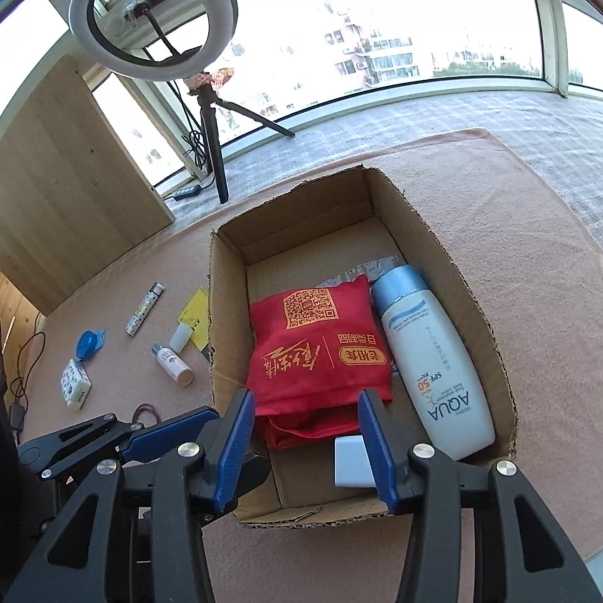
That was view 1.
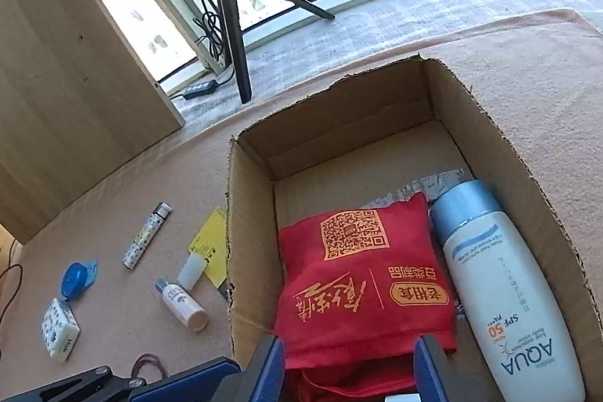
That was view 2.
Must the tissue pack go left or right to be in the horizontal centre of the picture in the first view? right
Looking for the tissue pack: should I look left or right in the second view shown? left
